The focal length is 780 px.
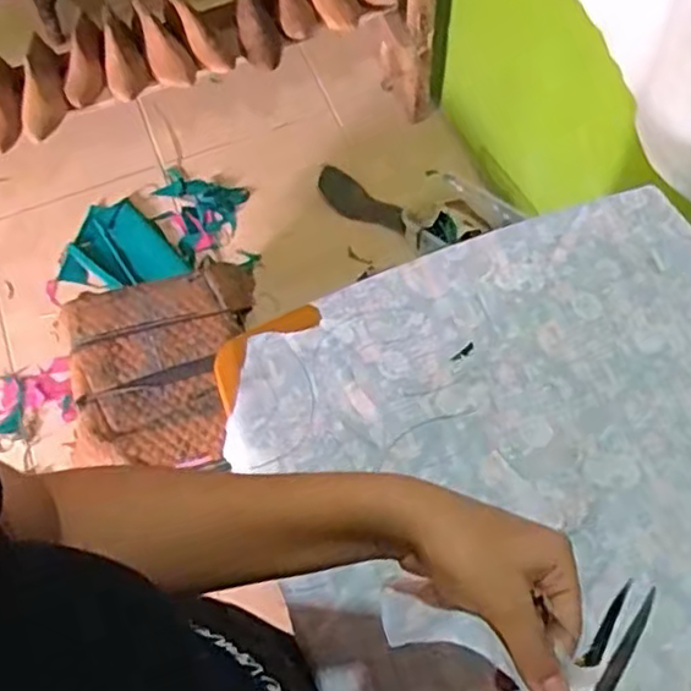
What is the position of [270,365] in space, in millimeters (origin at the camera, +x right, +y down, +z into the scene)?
(-64, 17, 675)

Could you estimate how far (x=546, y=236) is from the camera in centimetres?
74.8

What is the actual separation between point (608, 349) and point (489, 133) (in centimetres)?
111.3

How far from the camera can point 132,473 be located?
409 mm

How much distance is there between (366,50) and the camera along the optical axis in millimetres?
1783

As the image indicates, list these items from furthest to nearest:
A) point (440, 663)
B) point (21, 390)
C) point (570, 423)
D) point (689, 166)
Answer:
point (21, 390), point (689, 166), point (570, 423), point (440, 663)

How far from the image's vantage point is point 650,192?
0.78m

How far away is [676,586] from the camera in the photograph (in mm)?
587

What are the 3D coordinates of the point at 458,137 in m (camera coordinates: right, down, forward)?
(0.251, -0.465, 1.753)

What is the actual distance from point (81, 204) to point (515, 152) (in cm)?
97.6

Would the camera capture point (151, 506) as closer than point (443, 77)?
Yes

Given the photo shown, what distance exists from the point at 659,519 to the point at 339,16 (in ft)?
4.18

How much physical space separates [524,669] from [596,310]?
421mm

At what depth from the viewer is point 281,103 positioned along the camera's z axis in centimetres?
182.0

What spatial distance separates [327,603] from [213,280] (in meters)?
0.77

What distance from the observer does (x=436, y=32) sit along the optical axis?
5.077 feet

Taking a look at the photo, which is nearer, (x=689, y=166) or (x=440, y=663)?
(x=440, y=663)

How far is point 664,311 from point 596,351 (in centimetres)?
7.9

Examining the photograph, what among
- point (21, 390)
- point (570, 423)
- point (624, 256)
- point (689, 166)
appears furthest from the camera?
point (21, 390)

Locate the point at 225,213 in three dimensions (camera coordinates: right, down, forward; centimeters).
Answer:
(-25.8, -28.4, 168.4)

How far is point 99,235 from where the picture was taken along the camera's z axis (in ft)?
5.50

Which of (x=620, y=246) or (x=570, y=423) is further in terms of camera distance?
(x=620, y=246)

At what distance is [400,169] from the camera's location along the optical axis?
1.79 meters
